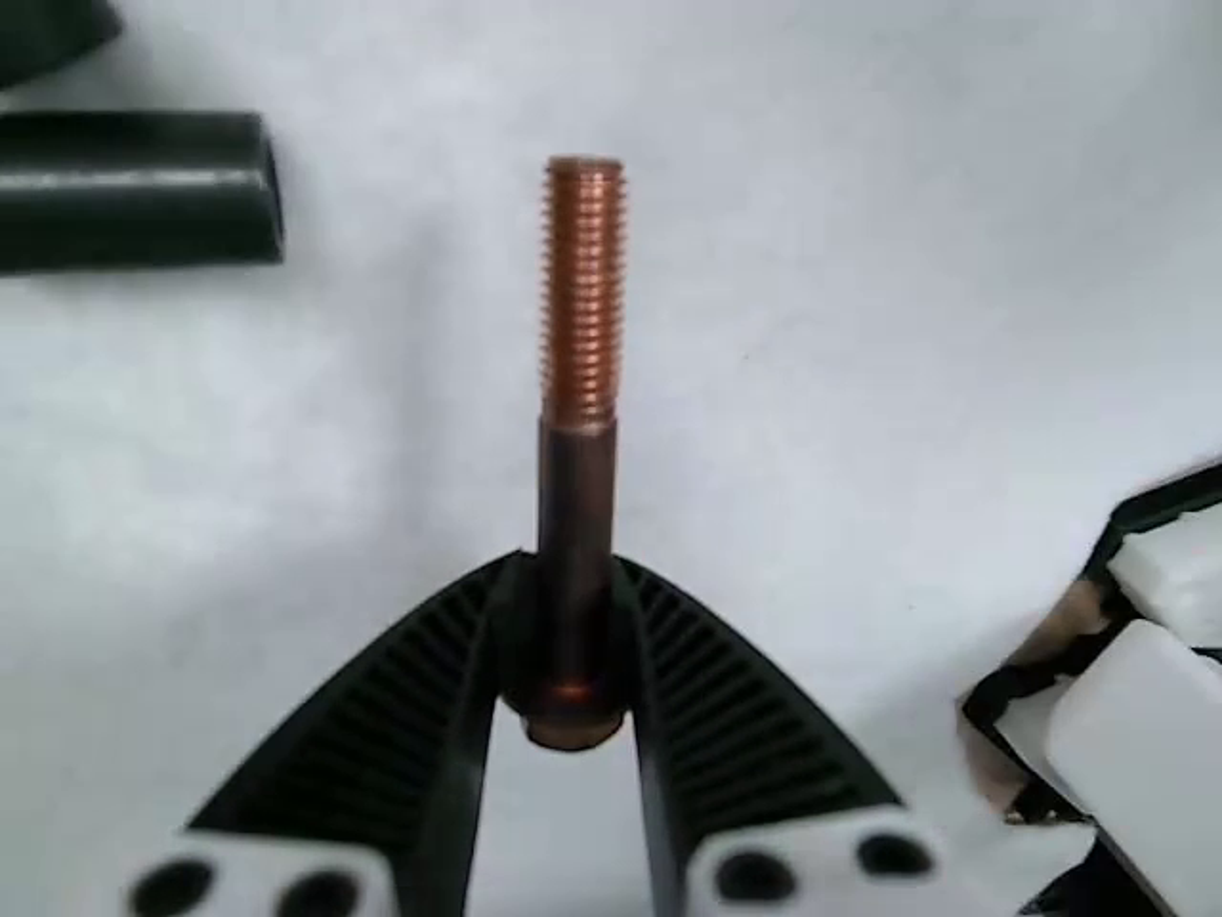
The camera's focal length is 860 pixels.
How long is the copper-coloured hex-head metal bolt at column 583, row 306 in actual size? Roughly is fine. about 3 inches
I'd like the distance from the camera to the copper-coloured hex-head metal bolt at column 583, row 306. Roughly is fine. about 4 inches
